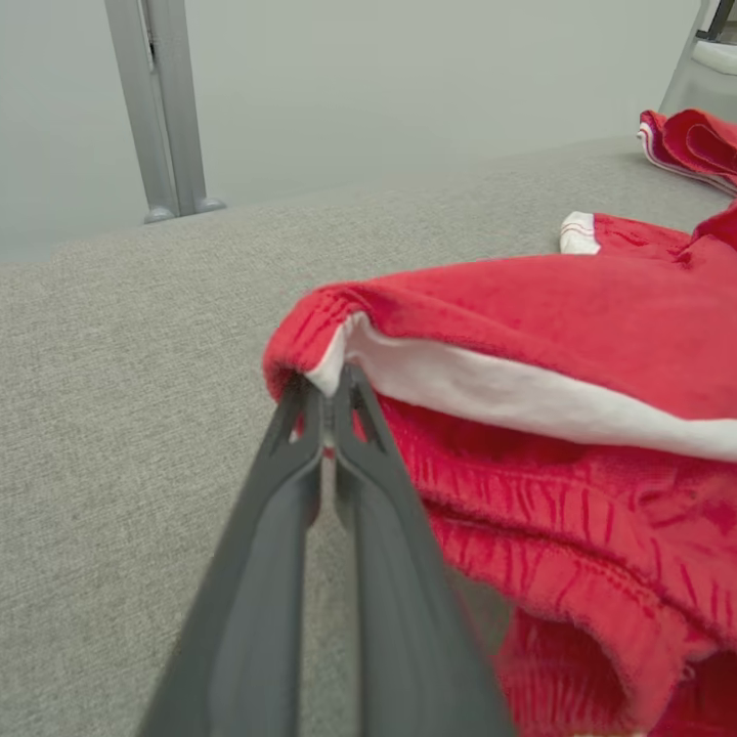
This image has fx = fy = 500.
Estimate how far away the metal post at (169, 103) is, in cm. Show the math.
Physical span ≈ 7.8 cm
Opposite edges: (128, 111), (194, 99)
Span in pixels = √((194 - 128)² + (111 - 99)²) = 67 px
Distance = focal length × physical span / span in pixels = 500 × 7.8 / 67 = 58.2 cm
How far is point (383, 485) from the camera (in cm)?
7.3
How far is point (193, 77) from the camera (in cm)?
57.7
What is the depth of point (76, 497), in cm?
17.3
